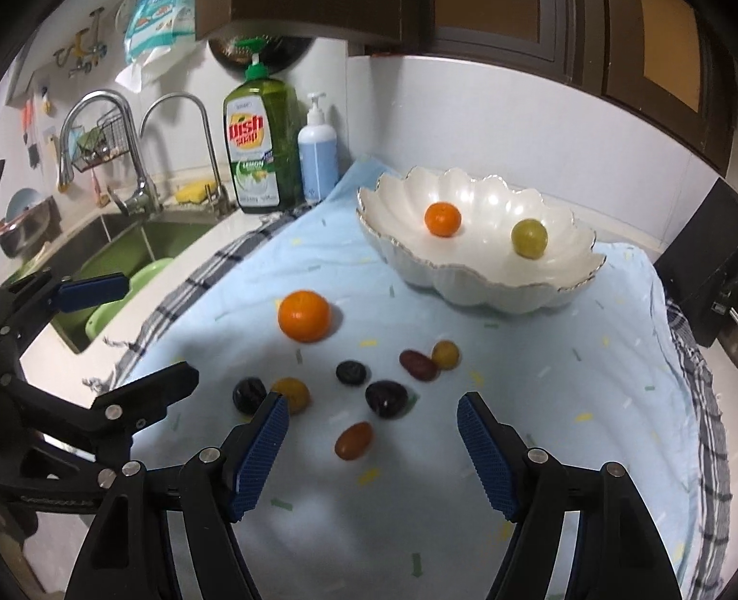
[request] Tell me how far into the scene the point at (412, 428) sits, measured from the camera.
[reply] 18.5cm.
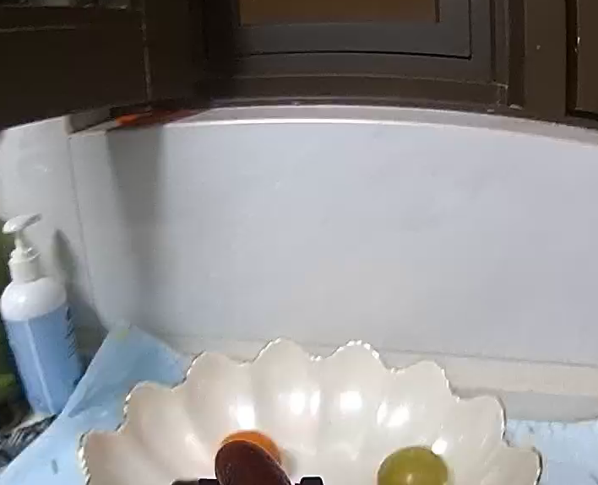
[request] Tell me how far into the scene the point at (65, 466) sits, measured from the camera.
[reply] 36.0cm.
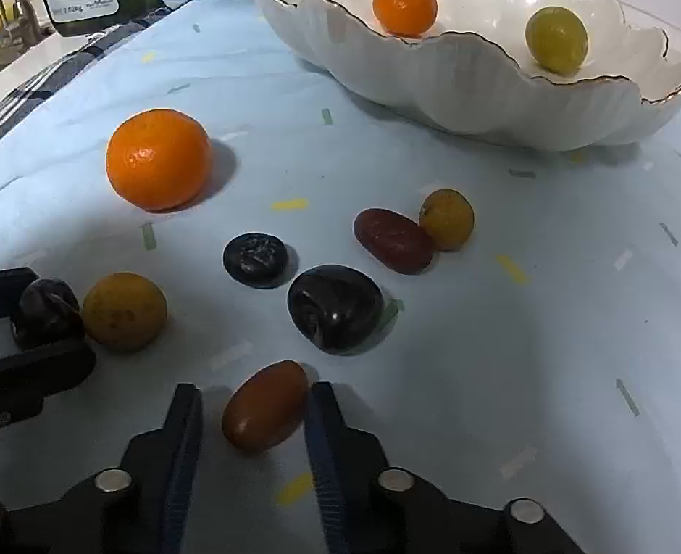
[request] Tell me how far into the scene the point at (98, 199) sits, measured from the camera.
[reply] 17.5cm.
